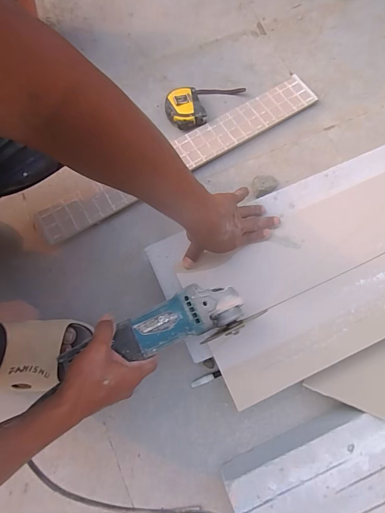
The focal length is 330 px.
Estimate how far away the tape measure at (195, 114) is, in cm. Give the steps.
Opposite edges: (170, 91), (245, 92)
Actual size ≈ 14.8 cm
Size in the image = √((245 - 170)² + (92 - 91)²) = 75 px
Distance = focal length · actual size / size in the image = 330 · 14.8 / 75 = 65.1 cm
